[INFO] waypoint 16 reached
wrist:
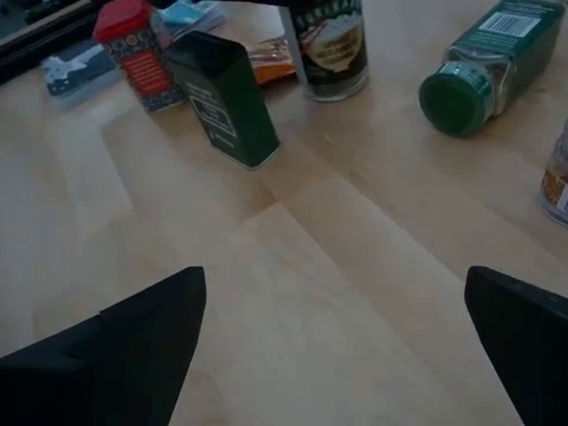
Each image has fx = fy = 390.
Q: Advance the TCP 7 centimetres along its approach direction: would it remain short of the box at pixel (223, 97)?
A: yes
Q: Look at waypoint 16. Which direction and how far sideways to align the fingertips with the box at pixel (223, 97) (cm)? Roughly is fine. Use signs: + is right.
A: -6
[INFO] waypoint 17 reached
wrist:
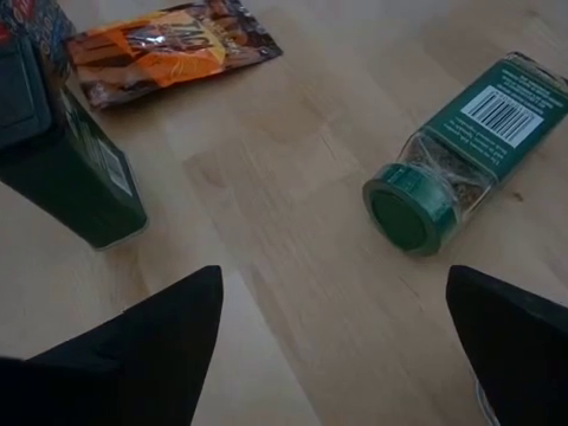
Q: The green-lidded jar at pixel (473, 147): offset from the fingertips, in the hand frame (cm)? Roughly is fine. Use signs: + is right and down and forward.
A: 7, -2, 7
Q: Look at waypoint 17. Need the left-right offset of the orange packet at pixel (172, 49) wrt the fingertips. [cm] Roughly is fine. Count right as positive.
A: -9
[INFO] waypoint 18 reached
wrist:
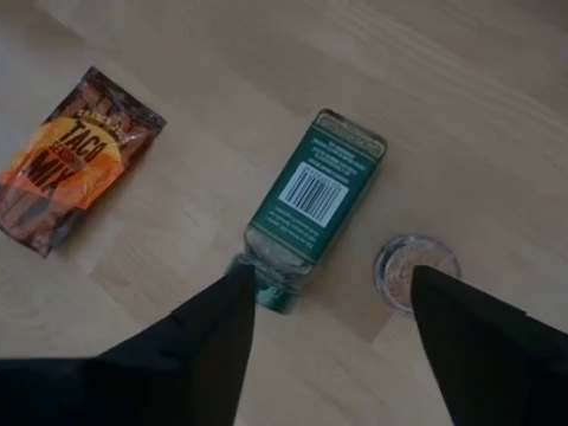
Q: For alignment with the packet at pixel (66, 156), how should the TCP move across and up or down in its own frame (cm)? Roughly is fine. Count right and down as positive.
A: -17, 0
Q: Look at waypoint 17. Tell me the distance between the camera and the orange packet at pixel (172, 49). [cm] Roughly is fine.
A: 24
